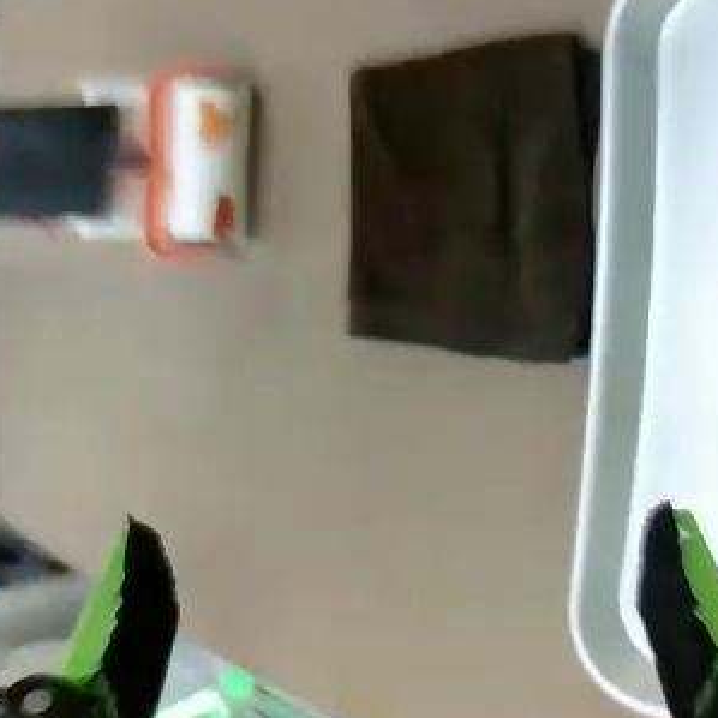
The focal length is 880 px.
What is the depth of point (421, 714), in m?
0.50
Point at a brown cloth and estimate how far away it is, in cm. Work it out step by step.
Position in the image: (474, 140)
Opposite edges: (472, 353), (475, 48)
Size in pixels = √((475 − 472)² + (353 − 48)²) = 305 px
Real size ≈ 16.2 cm
Depth = focal length × real size ÷ size in pixels = 880 × 16.2 ÷ 305 = 46.7 cm
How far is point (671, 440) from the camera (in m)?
0.39
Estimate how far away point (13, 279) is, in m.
0.85
